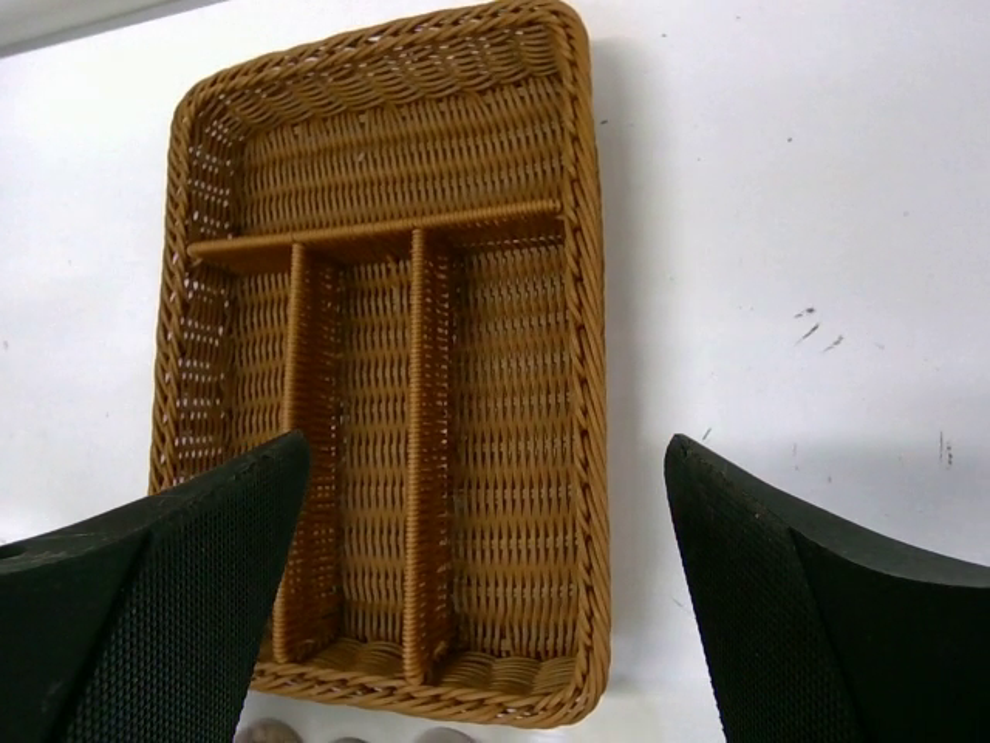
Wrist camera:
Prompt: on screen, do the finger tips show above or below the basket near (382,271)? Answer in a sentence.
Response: In the image, the finger tips are below the basket near (382,271).

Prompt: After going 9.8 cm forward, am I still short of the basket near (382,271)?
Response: yes

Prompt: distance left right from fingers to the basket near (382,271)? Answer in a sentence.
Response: Measured sideways from the fingers, the position of the basket near (382,271) is 8 cm to the left.

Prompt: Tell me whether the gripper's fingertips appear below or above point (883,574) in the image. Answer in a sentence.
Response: The gripper's fingertips appear above point (883,574) in the image.

